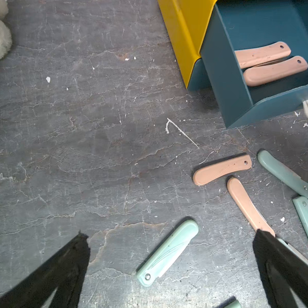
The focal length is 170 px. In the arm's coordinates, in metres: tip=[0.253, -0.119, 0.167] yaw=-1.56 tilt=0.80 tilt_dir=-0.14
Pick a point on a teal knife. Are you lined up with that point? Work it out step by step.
Teal knife: at (168, 250)
Going straight down, the gripper lands at: (155, 223)
Gap right in the picture ≈ 0.018 m
Gap up in the picture ≈ -0.031 m
Picture right, in the arm's axes = (cos(yaw), sin(yaw)) = (cos(-1.56), sin(-1.56)) = (0.011, -1.000)
Picture up, in the arm's axes = (-sin(yaw), cos(yaw)) = (1.000, 0.011)
Move = gap right × picture right + gap up × picture up = 0.018 × (0.011, -1.000) + (-0.031) × (1.000, 0.011) = (-0.031, -0.018) m
Goal = tip + move = (0.253, -0.119) + (-0.031, -0.018) = (0.222, -0.137) m
Length of the move = √((-0.031)² + (-0.018)²) = 0.036 m
Lined up (within 0.02 m)? 0.036 ≥ 0.02, so no
